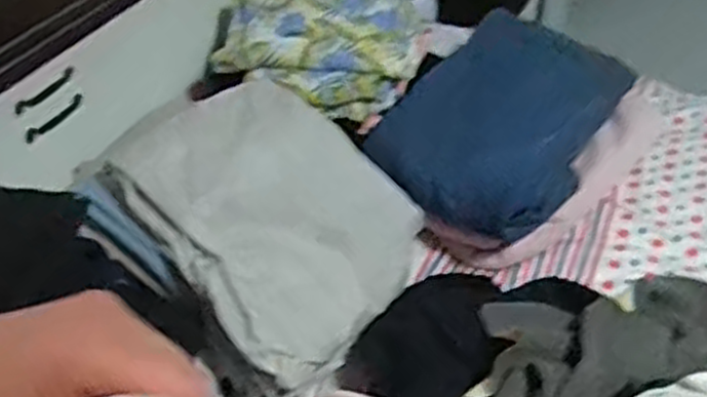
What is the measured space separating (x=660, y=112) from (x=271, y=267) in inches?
34.97

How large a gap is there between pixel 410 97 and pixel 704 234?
50.8cm

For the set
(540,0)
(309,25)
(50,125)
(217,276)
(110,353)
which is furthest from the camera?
(540,0)

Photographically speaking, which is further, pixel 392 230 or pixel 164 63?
pixel 164 63

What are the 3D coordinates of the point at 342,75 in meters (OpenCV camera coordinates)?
(-0.018, -0.192, 1.259)

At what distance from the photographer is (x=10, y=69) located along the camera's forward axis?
1.060 meters

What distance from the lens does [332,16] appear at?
130.5 cm

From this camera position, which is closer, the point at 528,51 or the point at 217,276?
the point at 217,276

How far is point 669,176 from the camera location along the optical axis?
137.6cm

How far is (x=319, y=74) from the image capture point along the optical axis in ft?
4.141

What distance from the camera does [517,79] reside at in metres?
1.301

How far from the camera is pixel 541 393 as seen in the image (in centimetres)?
88.0

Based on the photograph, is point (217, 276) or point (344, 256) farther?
point (344, 256)

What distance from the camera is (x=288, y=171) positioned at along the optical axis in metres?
1.032

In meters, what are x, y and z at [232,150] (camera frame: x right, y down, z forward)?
(-0.157, -0.063, 1.043)

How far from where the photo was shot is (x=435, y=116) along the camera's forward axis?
1.272m

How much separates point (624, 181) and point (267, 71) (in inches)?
24.42

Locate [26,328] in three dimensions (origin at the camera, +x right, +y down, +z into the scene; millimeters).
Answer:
(-118, 47, 285)

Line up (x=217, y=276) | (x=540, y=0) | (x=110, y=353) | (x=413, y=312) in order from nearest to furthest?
(x=110, y=353) < (x=217, y=276) < (x=413, y=312) < (x=540, y=0)

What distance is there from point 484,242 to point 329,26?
42.3 centimetres

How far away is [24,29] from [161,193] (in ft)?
0.980

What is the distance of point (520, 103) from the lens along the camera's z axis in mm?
1263

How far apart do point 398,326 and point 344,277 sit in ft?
0.310
